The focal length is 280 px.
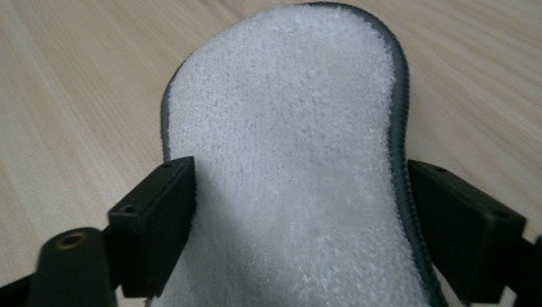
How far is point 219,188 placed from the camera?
0.298 feet

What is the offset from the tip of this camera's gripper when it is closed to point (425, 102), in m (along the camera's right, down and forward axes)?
(0.058, -0.028, 0.007)

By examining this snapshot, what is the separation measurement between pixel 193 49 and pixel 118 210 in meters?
0.102

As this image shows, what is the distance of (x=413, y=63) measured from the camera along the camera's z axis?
0.414ft

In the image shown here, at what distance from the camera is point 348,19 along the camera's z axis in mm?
103

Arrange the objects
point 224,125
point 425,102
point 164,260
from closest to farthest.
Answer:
point 164,260
point 224,125
point 425,102

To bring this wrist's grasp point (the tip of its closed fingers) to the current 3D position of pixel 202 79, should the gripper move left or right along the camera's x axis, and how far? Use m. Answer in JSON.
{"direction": "left", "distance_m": 0.035}

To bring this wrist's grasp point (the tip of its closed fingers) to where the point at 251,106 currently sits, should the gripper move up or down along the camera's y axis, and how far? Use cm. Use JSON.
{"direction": "up", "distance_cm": 2.3}

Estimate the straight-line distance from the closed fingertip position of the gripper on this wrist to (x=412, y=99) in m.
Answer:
0.061

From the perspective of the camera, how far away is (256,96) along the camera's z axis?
9.9cm

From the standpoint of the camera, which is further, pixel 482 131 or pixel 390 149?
pixel 482 131

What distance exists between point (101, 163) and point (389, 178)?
117 mm

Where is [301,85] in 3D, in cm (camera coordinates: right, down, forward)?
(1.1, -2.4, 9.8)

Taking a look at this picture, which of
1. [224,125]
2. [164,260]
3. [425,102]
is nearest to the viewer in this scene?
[164,260]

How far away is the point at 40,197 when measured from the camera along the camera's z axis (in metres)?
0.119

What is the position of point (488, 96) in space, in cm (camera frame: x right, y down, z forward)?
(9.3, -2.4, 11.8)

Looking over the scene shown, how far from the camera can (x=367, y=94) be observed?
0.092 meters

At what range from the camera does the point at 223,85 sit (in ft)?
0.338

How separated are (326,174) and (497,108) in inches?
3.43

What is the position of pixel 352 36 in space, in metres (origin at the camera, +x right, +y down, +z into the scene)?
(0.029, -0.042, 0.100)

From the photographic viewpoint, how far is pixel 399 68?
0.094m

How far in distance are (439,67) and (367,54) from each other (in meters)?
0.051

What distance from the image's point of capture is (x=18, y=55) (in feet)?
0.490

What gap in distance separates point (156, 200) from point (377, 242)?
0.059 m

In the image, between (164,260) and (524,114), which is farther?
(524,114)

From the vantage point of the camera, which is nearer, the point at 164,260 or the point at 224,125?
the point at 164,260
